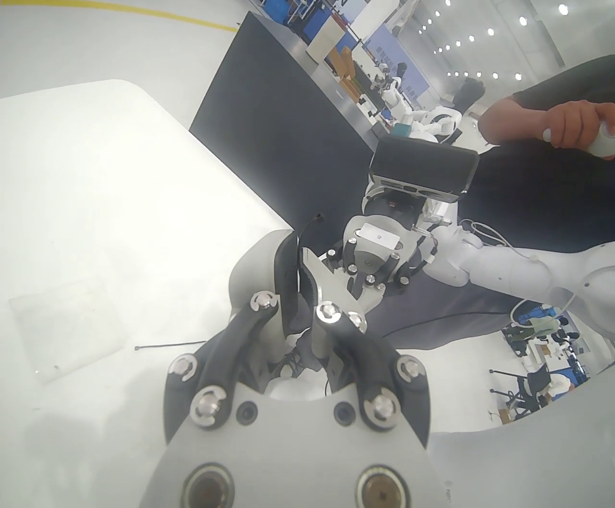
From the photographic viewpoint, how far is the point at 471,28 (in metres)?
4.592

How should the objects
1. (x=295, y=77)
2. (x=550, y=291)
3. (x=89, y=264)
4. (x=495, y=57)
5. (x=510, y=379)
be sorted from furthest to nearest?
(x=495, y=57) → (x=510, y=379) → (x=295, y=77) → (x=550, y=291) → (x=89, y=264)

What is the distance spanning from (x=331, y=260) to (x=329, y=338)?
0.161 m

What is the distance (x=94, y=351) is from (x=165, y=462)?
326 mm

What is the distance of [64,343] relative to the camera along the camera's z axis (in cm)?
25.7

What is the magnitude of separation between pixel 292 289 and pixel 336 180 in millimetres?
746

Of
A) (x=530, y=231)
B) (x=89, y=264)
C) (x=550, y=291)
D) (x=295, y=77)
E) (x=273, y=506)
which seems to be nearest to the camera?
(x=273, y=506)

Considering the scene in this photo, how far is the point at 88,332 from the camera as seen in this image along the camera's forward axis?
0.911 ft

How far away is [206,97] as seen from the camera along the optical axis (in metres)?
0.752

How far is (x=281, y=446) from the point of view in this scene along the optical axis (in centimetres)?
5.3

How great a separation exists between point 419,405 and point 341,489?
3.1 centimetres

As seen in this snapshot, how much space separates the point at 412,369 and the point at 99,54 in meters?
2.229

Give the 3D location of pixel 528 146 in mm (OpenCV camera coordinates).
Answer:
(452, -212, 417)

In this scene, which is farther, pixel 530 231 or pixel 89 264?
pixel 530 231

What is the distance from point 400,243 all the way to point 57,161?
1.707 ft

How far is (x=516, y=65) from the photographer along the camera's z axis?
15.042 feet

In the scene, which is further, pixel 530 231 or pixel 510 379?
pixel 510 379

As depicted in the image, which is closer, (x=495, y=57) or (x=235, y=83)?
(x=235, y=83)

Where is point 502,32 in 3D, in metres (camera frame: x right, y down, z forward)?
(4.479, -4.850, 4.373)

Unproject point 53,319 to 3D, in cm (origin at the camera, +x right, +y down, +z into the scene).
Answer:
(-30.0, 8.0, 25.9)

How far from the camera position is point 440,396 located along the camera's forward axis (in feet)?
7.589

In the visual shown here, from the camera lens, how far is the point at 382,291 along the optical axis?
0.687ft

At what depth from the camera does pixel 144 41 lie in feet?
5.460
